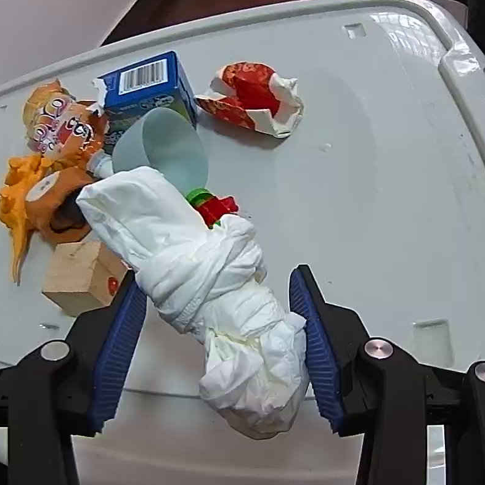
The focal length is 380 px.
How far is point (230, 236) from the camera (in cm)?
10.3
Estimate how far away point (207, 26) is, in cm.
39.7
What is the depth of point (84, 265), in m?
0.199
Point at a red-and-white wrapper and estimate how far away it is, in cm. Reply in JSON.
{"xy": [247, 93], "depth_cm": 27.6}
